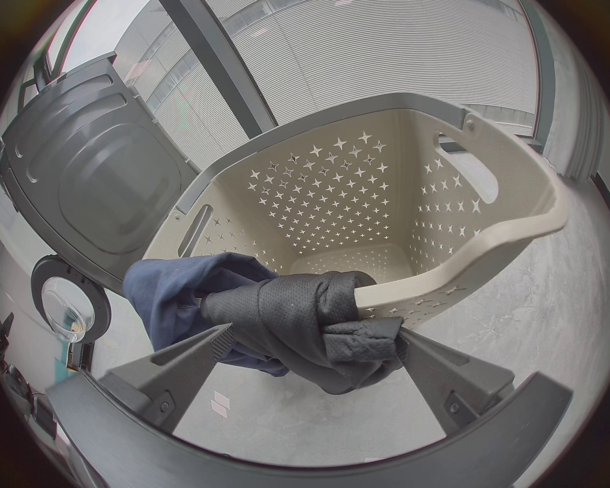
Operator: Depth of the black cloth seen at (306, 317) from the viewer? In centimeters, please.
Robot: 7.6 centimeters
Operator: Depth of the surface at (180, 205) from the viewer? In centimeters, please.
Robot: 21.6 centimeters
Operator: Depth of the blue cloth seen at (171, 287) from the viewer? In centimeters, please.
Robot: 9.4 centimeters
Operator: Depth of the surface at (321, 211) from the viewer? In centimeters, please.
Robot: 34.7 centimeters
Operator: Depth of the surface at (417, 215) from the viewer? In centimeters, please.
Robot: 25.5 centimeters
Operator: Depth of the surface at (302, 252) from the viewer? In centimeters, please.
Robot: 47.1 centimeters
